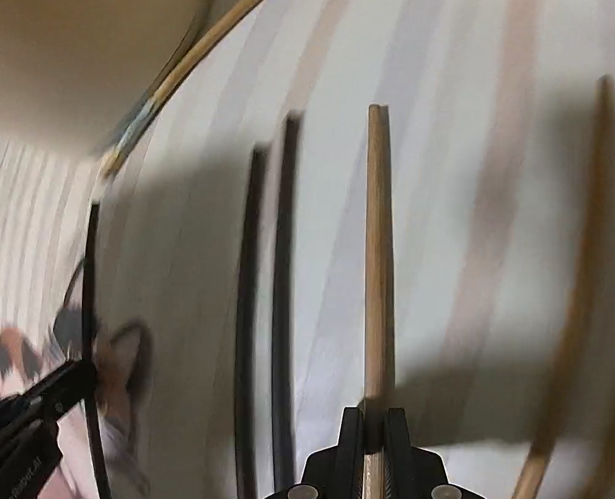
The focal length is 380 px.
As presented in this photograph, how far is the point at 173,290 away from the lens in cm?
14.8

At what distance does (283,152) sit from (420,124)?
48 millimetres

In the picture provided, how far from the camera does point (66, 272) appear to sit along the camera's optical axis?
185 millimetres

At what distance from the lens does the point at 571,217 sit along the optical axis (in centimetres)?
9.3

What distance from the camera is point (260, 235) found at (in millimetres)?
134

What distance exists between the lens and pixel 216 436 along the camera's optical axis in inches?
5.24

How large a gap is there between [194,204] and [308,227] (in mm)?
52

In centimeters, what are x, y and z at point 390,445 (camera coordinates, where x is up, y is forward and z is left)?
(-4.9, 8.5, -2.0)

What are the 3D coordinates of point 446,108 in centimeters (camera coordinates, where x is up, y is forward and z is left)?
(4.7, 11.2, -4.2)

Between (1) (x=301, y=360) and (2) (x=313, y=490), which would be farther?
(1) (x=301, y=360)

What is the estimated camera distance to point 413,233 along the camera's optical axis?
11.2 cm

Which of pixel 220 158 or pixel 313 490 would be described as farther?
pixel 220 158

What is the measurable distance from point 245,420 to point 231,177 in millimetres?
90

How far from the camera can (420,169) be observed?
0.372 ft

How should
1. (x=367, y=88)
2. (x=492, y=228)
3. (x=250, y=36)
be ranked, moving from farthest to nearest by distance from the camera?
(x=250, y=36) → (x=367, y=88) → (x=492, y=228)

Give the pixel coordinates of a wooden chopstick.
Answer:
(376, 272)

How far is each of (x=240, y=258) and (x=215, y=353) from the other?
0.037m

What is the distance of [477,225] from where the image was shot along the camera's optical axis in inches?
4.11
